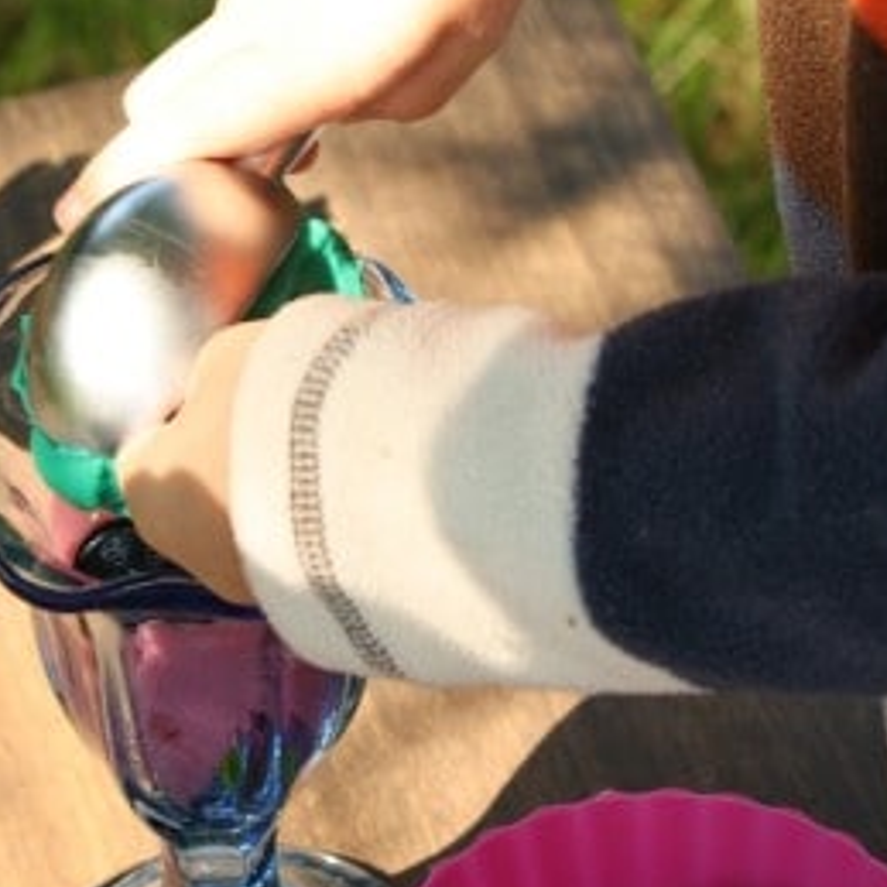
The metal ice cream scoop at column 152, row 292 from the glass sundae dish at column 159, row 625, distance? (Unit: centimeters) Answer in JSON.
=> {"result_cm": 5.9}
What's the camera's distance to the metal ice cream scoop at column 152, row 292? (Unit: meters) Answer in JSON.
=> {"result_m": 0.942}
